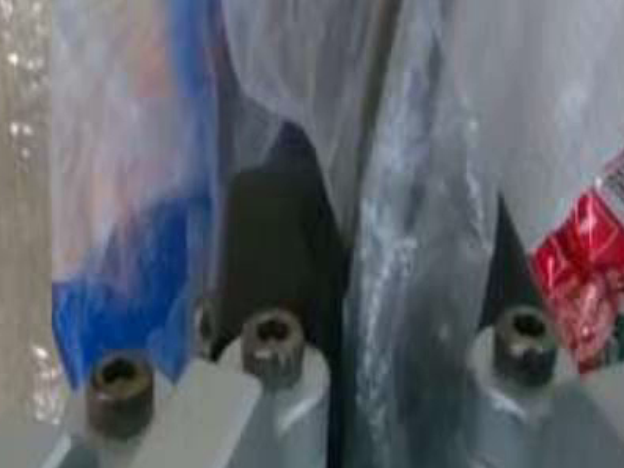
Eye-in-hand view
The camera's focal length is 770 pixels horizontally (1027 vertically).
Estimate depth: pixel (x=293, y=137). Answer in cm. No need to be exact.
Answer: 13
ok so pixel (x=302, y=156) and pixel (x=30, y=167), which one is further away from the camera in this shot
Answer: pixel (x=30, y=167)
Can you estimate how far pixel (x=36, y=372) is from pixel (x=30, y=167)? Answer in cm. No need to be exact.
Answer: 9
